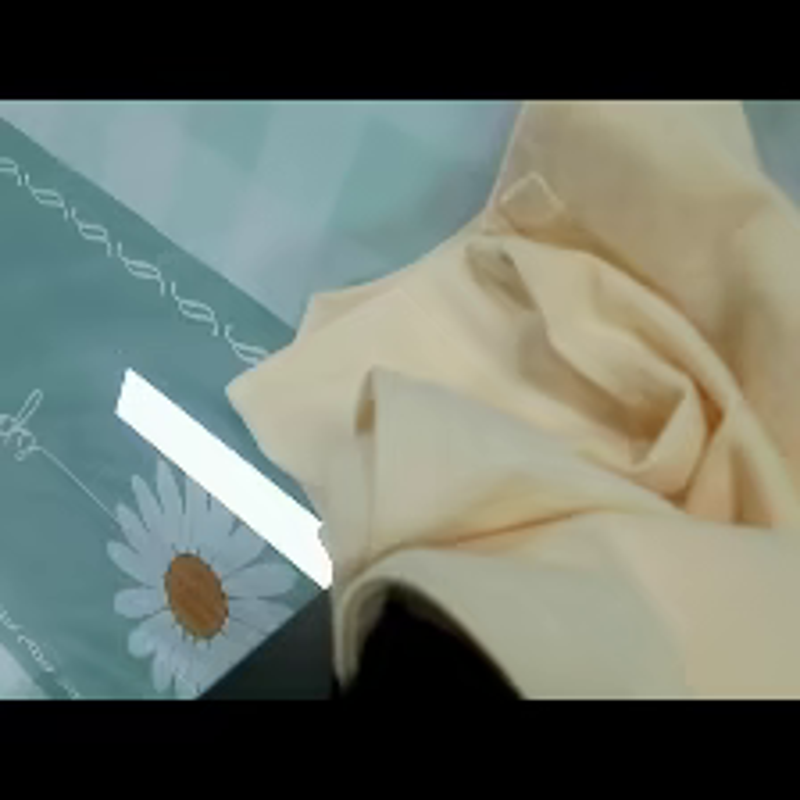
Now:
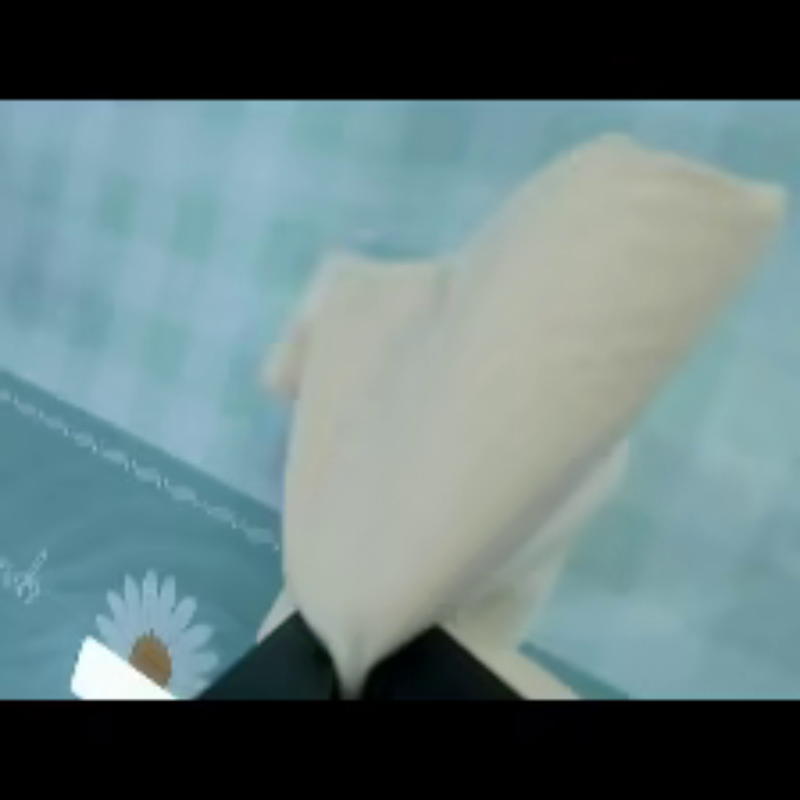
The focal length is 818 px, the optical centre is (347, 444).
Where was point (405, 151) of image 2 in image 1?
out of view
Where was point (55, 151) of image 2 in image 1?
out of view
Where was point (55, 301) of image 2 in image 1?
out of view
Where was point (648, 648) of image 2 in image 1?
out of view
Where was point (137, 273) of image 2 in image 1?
out of view
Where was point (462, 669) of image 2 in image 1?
on the gripper
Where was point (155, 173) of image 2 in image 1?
out of view
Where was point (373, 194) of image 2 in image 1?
out of view
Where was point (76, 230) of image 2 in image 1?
out of view
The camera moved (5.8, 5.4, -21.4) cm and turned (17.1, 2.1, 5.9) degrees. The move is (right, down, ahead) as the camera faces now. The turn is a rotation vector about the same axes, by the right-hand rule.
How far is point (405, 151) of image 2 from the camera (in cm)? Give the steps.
Match in image 1: out of view, so can't triangulate
Depth by eye ≈ 41.9 cm
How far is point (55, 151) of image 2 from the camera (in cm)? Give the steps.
Match in image 1: out of view, so can't triangulate
Depth by eye ≈ 58.3 cm
